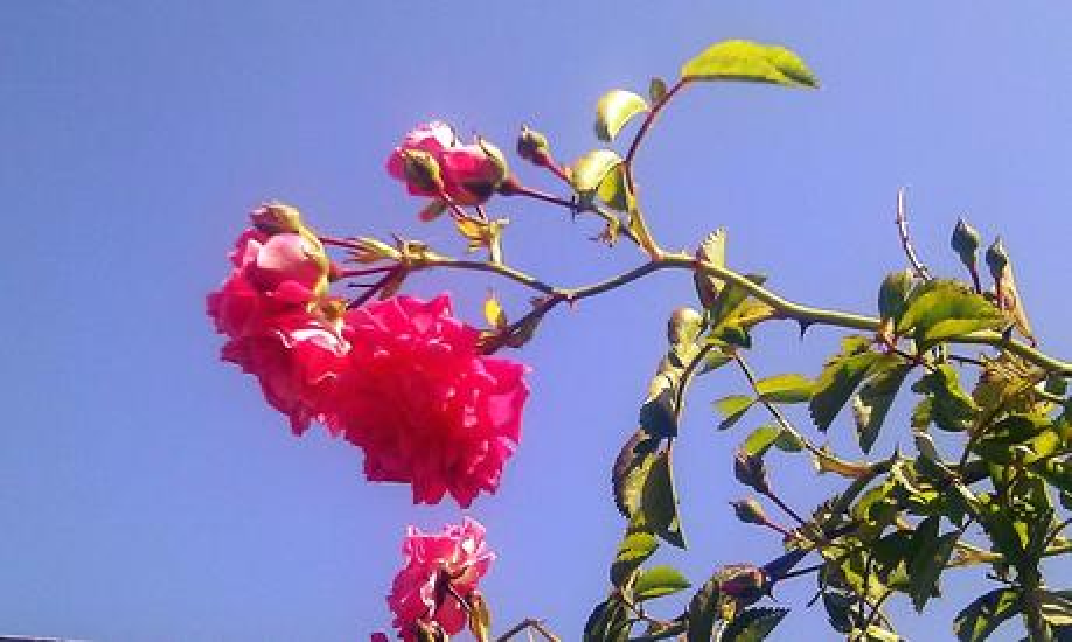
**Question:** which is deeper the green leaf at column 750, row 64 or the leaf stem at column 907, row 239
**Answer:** The leaf stem.

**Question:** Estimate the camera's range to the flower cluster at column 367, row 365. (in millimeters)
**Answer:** 581 mm.

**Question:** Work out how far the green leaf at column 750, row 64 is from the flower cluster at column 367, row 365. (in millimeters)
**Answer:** 131 mm.

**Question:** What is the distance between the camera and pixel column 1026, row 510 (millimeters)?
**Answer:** 656 mm.

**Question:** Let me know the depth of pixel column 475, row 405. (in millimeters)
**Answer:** 596 mm.

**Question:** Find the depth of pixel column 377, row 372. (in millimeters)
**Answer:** 582 mm.

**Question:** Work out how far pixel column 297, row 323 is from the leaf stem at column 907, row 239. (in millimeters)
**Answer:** 215 mm.

